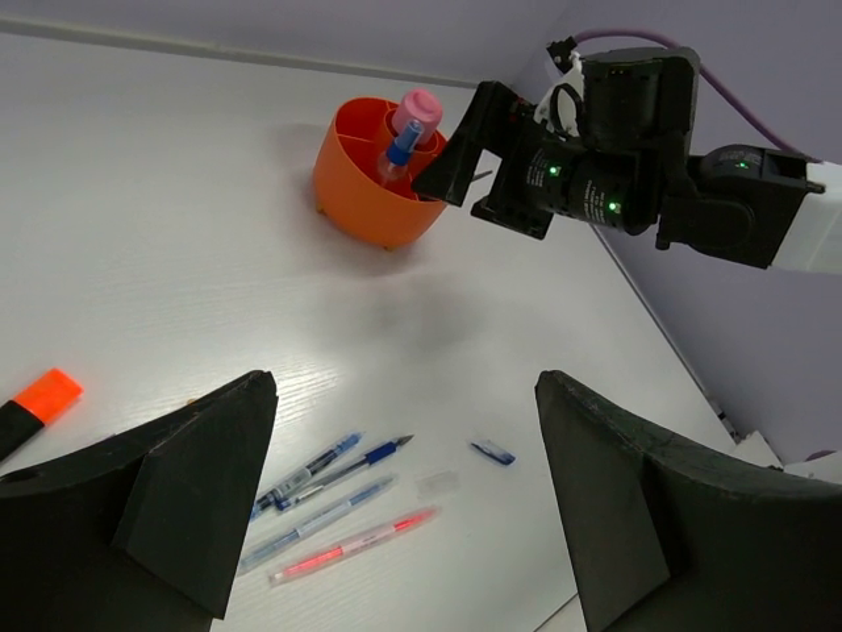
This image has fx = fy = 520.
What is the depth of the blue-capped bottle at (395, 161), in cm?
50.5
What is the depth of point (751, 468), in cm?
7.7
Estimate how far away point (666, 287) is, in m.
0.822
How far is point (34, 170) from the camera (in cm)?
43.0
